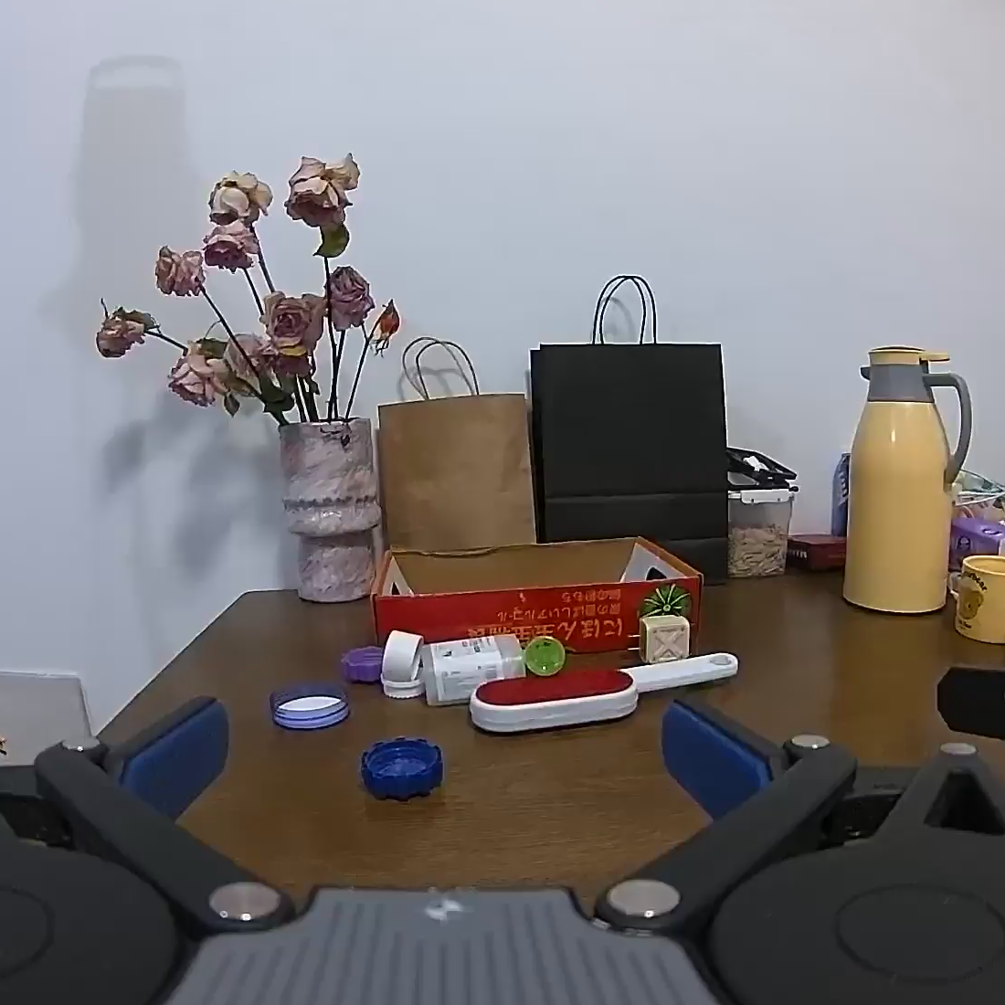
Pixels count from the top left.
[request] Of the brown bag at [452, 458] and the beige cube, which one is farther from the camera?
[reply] brown bag
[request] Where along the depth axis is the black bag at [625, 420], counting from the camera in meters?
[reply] 0.878
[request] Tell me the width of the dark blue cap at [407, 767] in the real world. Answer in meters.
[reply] 0.054
